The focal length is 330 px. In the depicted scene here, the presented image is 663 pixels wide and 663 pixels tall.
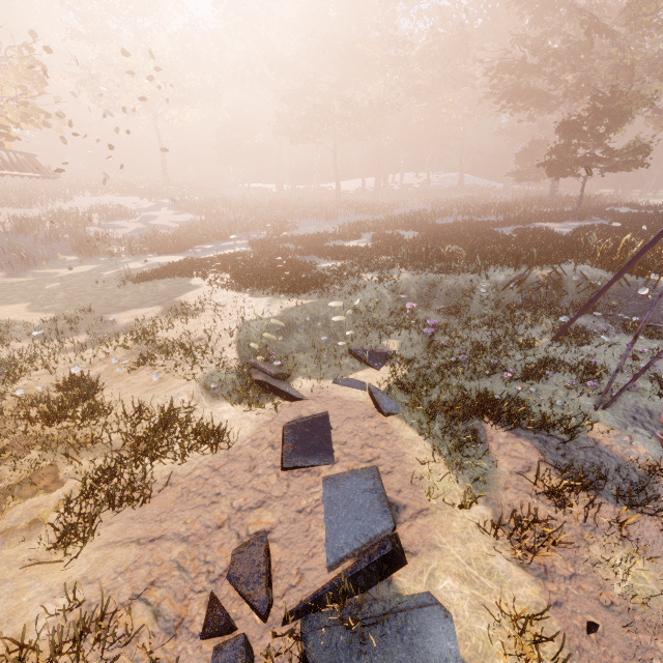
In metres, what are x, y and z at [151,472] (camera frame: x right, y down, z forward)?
(-3.37, 2.65, 6.21)

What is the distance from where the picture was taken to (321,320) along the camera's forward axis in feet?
39.3

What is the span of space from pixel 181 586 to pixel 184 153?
81.5 m

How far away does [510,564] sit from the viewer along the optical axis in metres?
4.74

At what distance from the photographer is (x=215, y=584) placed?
4770mm

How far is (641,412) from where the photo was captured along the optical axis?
24.4 ft

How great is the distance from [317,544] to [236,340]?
6831mm

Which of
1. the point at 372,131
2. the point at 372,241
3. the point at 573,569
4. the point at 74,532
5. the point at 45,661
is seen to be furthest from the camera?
the point at 372,131

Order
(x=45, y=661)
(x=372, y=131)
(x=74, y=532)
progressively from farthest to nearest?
(x=372, y=131)
(x=74, y=532)
(x=45, y=661)

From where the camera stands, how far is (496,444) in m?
6.84

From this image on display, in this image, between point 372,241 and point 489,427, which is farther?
point 372,241

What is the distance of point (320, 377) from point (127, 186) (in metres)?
52.3

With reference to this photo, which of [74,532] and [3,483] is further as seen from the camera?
[3,483]

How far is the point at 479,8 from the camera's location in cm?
5272

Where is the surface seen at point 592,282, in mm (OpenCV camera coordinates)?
(9794, -1850, 12461)

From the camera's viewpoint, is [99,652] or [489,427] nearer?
[99,652]

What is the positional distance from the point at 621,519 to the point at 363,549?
4.14 meters

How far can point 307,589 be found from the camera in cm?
462

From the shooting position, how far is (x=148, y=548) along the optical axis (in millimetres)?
5055

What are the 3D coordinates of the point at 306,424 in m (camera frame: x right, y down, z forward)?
(-0.59, 2.17, 7.75)

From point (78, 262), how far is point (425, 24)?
57.7 metres

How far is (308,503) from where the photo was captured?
231 inches

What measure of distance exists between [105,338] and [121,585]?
34.0 ft
